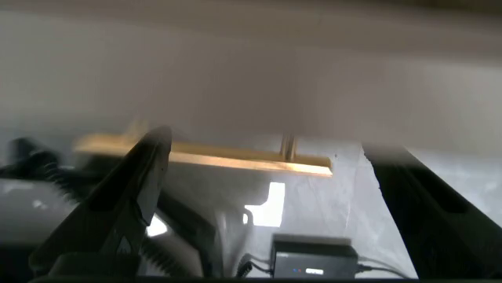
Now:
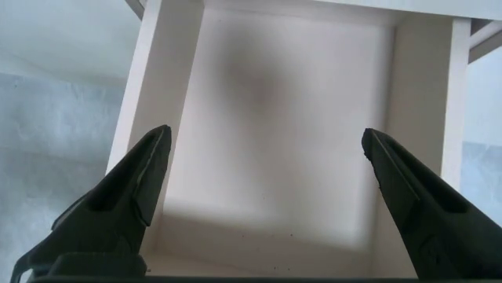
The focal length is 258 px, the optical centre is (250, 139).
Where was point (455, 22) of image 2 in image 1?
out of view
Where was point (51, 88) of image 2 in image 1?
out of view
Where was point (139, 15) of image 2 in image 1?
out of view
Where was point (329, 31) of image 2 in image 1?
out of view
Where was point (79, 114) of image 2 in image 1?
out of view
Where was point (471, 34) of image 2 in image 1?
out of view
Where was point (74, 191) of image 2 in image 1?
out of view
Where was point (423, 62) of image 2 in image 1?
out of view
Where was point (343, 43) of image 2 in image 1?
out of view
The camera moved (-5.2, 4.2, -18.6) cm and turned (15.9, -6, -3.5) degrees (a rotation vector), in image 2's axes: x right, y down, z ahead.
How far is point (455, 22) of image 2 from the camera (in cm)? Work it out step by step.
Same point in image 1: out of view, so can't triangulate
Depth ~ 24.3 cm
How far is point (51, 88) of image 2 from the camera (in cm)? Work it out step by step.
Same point in image 1: out of view, so can't triangulate
Depth ~ 77.0 cm
